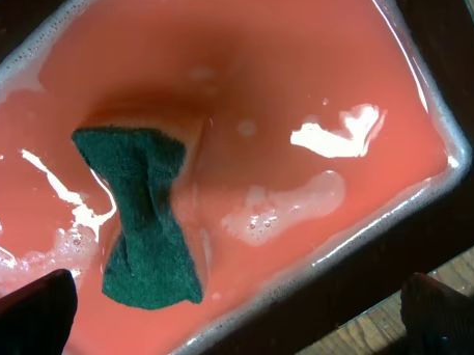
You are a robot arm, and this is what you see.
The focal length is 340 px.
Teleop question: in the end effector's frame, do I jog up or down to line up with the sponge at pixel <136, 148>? Up.
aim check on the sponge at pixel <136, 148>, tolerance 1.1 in No.
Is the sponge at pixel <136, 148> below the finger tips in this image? No.
